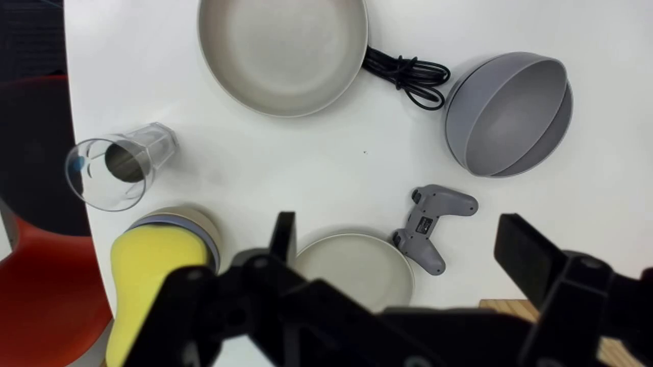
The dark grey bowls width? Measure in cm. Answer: It measures about 17.3 cm.
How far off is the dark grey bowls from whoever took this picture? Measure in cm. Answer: Roughly 55.4 cm from the viewpoint.
